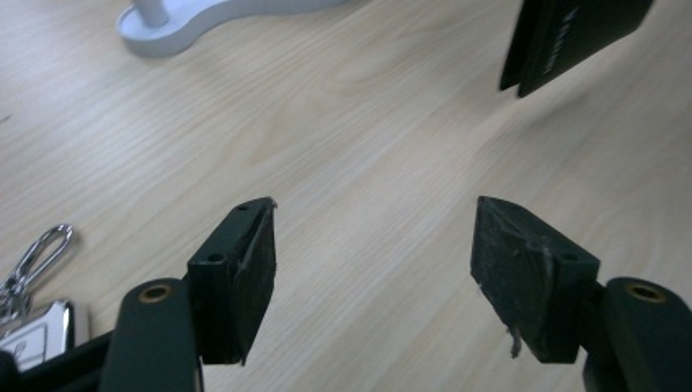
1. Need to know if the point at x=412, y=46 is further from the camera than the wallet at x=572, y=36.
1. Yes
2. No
1
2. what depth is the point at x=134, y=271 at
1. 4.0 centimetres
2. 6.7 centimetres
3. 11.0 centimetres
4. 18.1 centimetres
4
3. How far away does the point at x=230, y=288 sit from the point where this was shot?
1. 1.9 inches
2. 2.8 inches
2
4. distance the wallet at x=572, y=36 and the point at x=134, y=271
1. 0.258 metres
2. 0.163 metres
1
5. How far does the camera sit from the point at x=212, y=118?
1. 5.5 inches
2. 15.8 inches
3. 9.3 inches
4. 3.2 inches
3
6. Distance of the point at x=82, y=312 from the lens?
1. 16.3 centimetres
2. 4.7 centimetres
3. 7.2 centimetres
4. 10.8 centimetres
1
